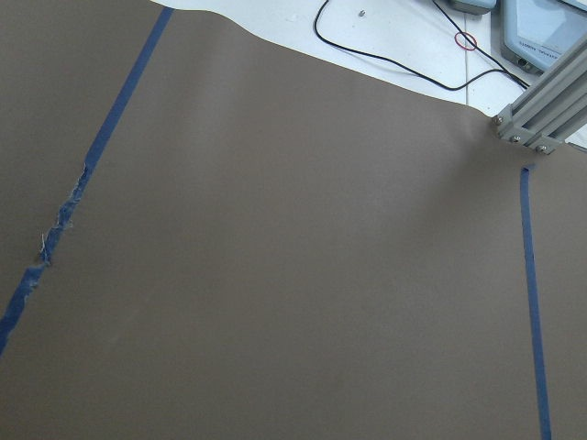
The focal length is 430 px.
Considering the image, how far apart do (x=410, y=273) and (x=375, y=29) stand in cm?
45.6

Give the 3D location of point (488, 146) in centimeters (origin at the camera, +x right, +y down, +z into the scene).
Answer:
(20.7, -8.1, 45.4)

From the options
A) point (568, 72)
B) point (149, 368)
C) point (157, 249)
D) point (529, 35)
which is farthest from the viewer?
point (529, 35)

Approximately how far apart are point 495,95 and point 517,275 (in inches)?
15.21

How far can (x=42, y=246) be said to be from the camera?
298 mm

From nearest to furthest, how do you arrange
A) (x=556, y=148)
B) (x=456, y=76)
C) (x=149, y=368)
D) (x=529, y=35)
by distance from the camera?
(x=149, y=368)
(x=556, y=148)
(x=456, y=76)
(x=529, y=35)

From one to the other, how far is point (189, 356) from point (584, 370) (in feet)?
1.087

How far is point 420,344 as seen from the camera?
0.337 m

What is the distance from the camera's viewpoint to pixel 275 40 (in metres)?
0.595

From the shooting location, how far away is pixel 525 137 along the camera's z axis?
452 millimetres

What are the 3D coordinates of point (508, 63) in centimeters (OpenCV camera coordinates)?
(35.9, -26.6, 71.2)

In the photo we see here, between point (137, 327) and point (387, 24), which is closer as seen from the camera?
point (137, 327)

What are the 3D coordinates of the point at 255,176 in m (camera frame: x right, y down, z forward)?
(-0.033, -0.040, 0.367)

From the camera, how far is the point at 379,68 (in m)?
0.626

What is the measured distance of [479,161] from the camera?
17.39 inches

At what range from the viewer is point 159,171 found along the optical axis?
34.6cm

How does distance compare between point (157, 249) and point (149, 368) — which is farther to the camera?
point (157, 249)

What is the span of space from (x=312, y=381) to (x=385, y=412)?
58 mm

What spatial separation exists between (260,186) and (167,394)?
176 mm

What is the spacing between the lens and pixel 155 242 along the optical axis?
0.320 m

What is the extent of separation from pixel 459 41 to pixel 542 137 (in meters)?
0.332

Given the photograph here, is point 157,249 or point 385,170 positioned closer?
point 157,249

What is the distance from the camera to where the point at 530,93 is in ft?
1.407
